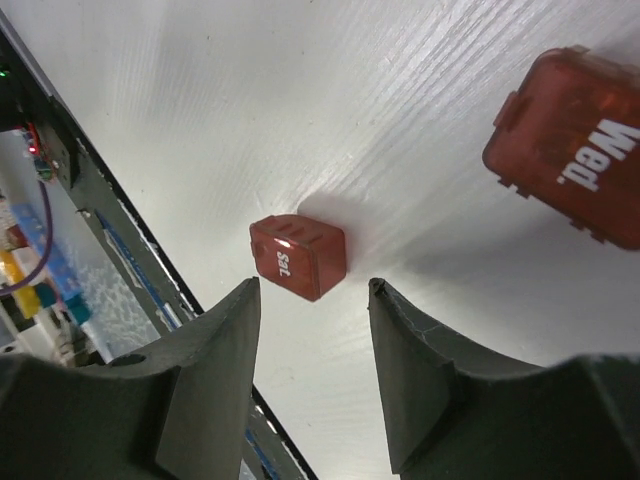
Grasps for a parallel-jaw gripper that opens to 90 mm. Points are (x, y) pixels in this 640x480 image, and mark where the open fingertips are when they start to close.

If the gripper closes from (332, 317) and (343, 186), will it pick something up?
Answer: Yes

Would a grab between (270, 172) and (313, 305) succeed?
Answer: Yes

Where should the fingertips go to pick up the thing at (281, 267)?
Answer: [[304, 168], [309, 309]]

